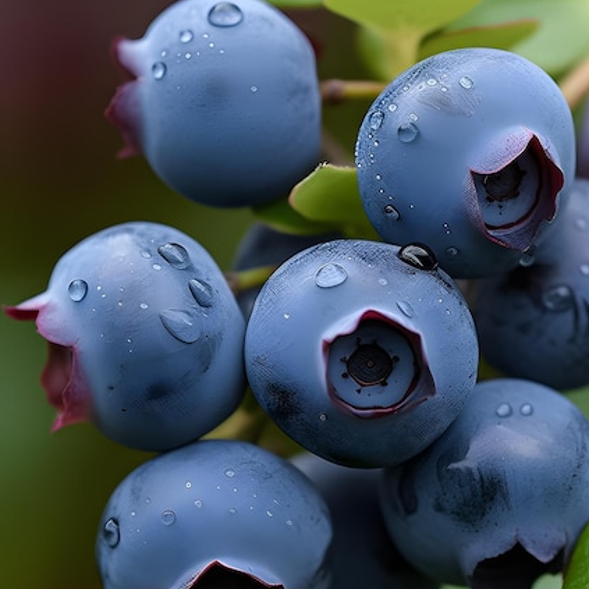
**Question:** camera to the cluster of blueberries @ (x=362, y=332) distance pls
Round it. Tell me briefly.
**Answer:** Maybe 0.10 m.

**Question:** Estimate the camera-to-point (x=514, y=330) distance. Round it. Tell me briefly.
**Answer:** Depth: 0.12 m.

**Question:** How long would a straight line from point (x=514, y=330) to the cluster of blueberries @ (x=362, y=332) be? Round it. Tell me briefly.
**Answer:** approx 0.02 m

